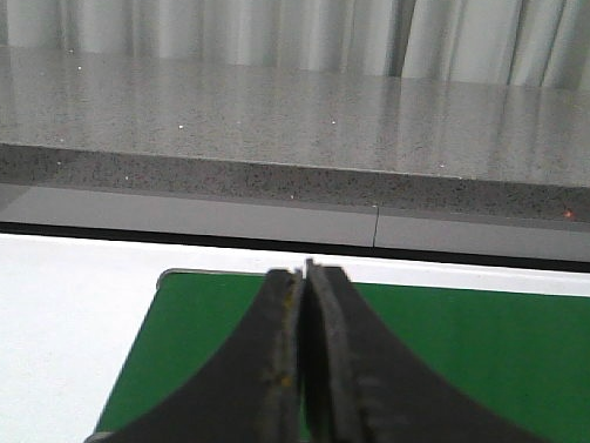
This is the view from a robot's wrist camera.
i need the depth for the point at (211, 8)
(Unit: cm) Leave out the unit.
Answer:
109
Pick the farther one: the point at (32, 321) or the point at (459, 213).
Answer:
point at (459, 213)
What distance is the point at (543, 168) from the camera at (cm)? Leave out the unit.
Answer:
61
Quick one: depth of the point at (80, 2) (cm)? Leave out the unit.
Answer:
108
how far is the point at (542, 187) from the point at (459, 213) in real life
(Unit: cm) Leave out the unit.
Answer:
8
